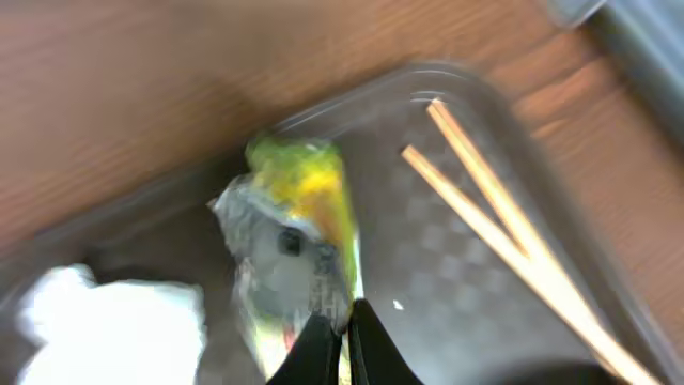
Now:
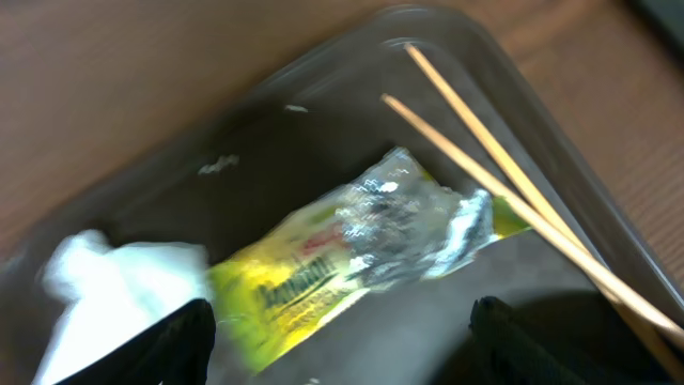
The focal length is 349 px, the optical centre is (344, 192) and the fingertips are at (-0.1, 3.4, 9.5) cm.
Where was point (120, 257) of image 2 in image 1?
[108, 296]
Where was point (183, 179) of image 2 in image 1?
[183, 210]
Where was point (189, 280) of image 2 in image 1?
[184, 325]
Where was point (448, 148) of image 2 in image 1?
[460, 205]
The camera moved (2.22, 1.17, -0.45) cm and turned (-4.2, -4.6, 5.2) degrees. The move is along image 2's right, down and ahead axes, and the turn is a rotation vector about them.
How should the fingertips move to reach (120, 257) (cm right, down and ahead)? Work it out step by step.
Match in image 1: (108, 296)
Lens distortion: small
Corrected for the turn = (108, 296) rotated by (4.2, 4.6, -5.2) degrees = (159, 283)
Shift in x = 159 − 120 = 39 px
Pixels from centre = 159 − 344 = -185 px
Depth = (focal length × move right − pixels from centre × move ahead) / shift = (349 × 2.22 − (-185) × (-0.45)) / 39 = (774.78 − 83.25) / 39 = 691.53 / 39 = 17.7 cm
Right of the camera = (x − centre x) × depth / focal length = (120 − 344) × 17.7 / 349 = -11.4 cm
Down from the camera = (y − centre y) × depth / focal length = (257 − 192) × 17.7 / 349 = 3.3 cm
Offset = (right, down, depth) − fingertips = (-11.4, 3.3, 17.7) − (-0.1, 3.4, 9.5) = (-11.3, -0.1, 8.2) cm
Between the fingers? no
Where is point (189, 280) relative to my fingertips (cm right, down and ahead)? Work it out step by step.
Match in image 1: (184, 325)
Lens distortion: small
Corrected for the turn = (184, 325) rotated by (4.2, 4.6, -5.2) degrees = (231, 305)
Shift in x = 231 − 189 = 42 px
Pixels from centre = 231 − 344 = -113 px
Depth = (focal length × move right − pixels from centre × move ahead) / shift = (349 × 2.22 − (-113) × (-0.45)) / 42 = (774.78 − 50.85) / 42 = 723.93 / 42 = 17.2 cm
Right of the camera = (x − centre x) × depth / focal length = (189 − 344) × 17.2 / 349 = -7.6 cm
Down from the camera = (y − centre y) × depth / focal length = (280 − 192) × 17.2 / 349 = 4.3 cm
Offset = (right, down, depth) − fingertips = (-7.6, 4.3, 17.2) − (-0.1, 3.4, 9.5) = (-7.5, 0.9, 7.7) cm
Between the fingers? no
